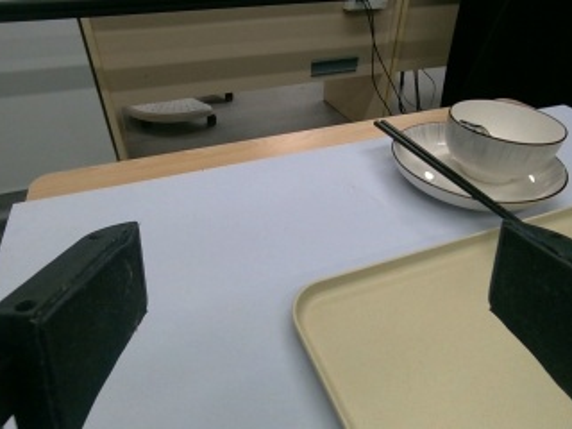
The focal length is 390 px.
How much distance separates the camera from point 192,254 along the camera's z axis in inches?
13.47

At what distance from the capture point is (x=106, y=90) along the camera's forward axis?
1281 millimetres

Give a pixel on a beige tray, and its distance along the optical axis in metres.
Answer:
(435, 338), 0.274 metres

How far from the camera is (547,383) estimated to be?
0.249m

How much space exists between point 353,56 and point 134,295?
1.652m

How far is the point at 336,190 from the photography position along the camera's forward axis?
428mm

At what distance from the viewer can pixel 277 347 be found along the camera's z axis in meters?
0.269

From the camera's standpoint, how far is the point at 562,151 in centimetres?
51.2

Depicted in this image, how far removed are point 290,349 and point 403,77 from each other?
167.7 cm

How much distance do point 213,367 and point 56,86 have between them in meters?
1.264

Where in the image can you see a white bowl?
(506, 136)

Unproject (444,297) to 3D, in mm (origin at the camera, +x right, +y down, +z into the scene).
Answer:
(123, 65, 303)

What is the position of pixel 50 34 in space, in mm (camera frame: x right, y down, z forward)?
(-690, -527, 1114)

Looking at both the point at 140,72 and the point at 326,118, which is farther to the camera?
the point at 326,118

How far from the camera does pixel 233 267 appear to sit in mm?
331

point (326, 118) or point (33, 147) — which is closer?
point (33, 147)

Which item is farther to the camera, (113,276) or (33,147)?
(33,147)

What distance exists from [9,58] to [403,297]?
4.291 ft

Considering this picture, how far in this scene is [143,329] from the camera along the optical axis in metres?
0.278

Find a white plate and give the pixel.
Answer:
(444,183)
